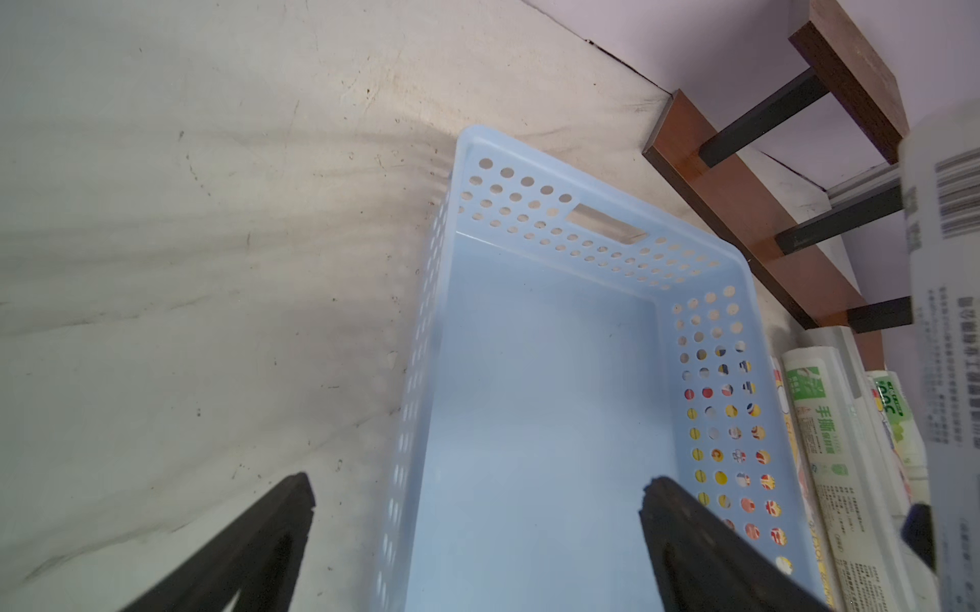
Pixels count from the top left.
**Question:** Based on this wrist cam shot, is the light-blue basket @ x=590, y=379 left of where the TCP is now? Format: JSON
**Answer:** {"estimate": false}

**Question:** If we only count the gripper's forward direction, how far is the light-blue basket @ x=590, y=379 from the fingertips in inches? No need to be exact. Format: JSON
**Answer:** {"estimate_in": 6}

